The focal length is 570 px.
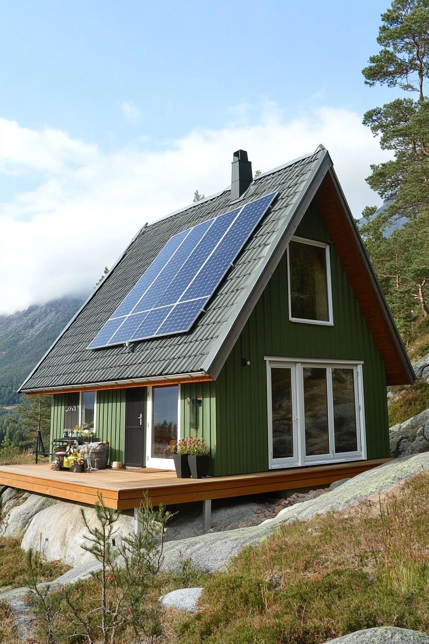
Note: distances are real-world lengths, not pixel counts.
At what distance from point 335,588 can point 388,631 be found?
0.99m

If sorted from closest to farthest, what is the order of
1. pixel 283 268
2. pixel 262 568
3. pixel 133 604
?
1. pixel 133 604
2. pixel 262 568
3. pixel 283 268

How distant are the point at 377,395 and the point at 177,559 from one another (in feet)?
25.0

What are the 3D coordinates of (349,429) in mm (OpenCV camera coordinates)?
(2842, 2267, 12102)

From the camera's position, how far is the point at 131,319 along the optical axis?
12.6 meters

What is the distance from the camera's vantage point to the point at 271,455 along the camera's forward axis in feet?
34.4

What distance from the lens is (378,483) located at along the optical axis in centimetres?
738

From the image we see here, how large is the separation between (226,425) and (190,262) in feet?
13.2

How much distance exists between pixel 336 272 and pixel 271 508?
5.30m

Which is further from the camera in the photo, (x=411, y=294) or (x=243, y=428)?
(x=411, y=294)

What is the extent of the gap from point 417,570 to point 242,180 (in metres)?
10.7

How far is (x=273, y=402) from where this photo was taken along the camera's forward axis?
10719mm

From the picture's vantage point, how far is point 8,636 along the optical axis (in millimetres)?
5195

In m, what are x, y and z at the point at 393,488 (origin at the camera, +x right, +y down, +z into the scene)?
(2.20, 2.04, 7.04)

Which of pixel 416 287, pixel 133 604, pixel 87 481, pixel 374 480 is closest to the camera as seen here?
pixel 133 604

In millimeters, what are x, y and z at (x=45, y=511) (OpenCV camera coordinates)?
(-3348, 3765, 11383)

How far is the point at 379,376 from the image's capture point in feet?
42.6

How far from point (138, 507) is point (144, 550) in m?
0.94

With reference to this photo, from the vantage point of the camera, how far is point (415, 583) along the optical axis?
4492 millimetres

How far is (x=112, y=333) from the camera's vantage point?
13.0 meters

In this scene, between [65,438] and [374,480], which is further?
[65,438]

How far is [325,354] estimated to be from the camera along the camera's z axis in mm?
11867

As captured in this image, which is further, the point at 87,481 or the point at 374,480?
the point at 87,481
